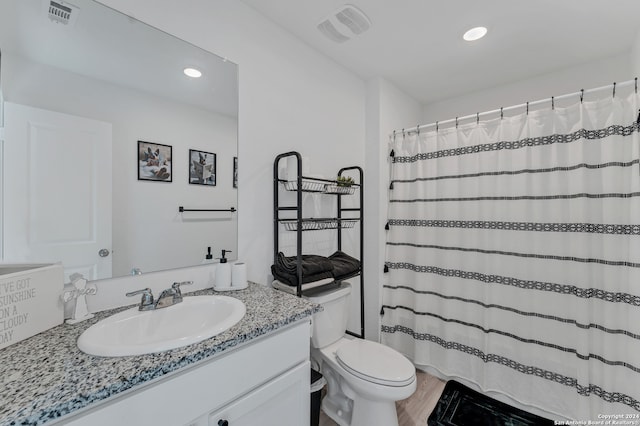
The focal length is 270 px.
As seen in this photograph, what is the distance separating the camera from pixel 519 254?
1.77 metres

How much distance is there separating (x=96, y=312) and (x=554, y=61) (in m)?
3.15

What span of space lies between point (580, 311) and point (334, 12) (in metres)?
2.20

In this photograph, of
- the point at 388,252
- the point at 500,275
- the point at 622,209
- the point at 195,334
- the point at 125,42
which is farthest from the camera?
the point at 388,252

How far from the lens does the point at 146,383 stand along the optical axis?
696mm

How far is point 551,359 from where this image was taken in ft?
5.49

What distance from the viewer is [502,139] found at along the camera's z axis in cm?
183

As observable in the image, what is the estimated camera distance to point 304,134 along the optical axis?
5.98 feet

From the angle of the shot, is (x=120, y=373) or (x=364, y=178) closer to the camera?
(x=120, y=373)

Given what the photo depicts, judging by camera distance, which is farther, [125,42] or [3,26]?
[125,42]

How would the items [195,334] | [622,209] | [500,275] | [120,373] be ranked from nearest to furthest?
[120,373], [195,334], [622,209], [500,275]

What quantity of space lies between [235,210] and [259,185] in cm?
21

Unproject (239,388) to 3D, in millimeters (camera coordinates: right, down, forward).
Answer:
(-263, 573, 895)

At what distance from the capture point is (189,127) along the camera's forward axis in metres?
1.36

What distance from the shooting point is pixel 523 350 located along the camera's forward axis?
5.74 feet

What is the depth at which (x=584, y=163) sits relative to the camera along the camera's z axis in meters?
1.58

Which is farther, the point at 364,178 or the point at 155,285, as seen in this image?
the point at 364,178

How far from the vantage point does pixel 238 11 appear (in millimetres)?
1479

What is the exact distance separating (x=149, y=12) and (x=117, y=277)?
1143 millimetres

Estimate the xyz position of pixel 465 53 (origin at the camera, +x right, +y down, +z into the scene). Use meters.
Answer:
(1.03, -1.13, 1.95)

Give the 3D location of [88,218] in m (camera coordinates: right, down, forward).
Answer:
(-0.91, 0.02, 1.07)

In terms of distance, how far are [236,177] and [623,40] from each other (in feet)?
8.54

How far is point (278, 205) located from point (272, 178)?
17 cm
